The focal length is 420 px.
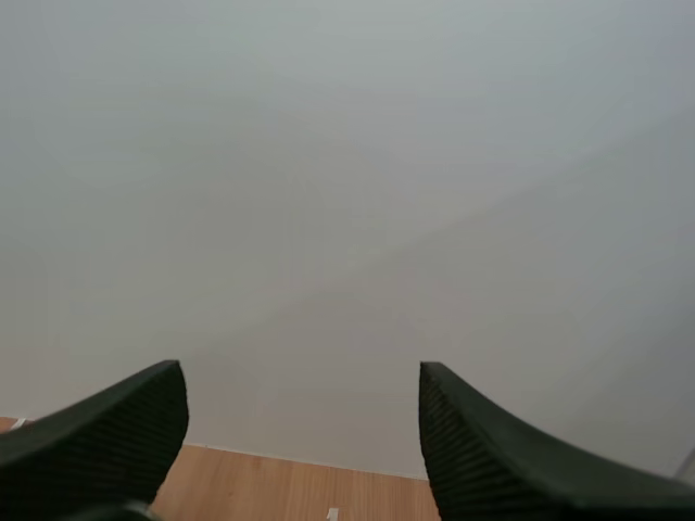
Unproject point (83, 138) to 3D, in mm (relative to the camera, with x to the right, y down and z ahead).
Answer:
(-234, -111, 365)

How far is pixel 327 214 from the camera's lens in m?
0.388

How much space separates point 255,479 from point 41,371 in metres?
0.309

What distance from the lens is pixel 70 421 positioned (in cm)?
7.6

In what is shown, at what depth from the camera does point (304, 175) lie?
1.211ft

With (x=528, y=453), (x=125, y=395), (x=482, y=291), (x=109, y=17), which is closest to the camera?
(x=528, y=453)

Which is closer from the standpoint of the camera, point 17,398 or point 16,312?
point 16,312

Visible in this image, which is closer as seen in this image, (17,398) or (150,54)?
(150,54)

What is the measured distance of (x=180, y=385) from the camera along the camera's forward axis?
0.363 ft

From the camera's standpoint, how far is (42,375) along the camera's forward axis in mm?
541

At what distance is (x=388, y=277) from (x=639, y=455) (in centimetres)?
41.2

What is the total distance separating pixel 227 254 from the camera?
16.47 inches

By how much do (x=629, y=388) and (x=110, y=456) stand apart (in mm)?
548

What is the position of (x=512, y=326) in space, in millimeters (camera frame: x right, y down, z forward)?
(170, 65, 441)

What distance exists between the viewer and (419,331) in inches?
17.73

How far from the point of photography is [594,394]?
1.582 ft

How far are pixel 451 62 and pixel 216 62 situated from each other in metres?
0.181

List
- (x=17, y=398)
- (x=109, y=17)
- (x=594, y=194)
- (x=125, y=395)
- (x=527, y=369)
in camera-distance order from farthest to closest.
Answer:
(x=17, y=398), (x=527, y=369), (x=594, y=194), (x=109, y=17), (x=125, y=395)

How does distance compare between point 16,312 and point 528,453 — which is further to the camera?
point 16,312

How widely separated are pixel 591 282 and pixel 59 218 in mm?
527

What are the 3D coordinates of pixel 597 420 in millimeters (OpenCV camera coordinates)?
(298, 188, 501)

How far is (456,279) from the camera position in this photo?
416mm

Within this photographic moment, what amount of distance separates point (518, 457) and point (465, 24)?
320 millimetres
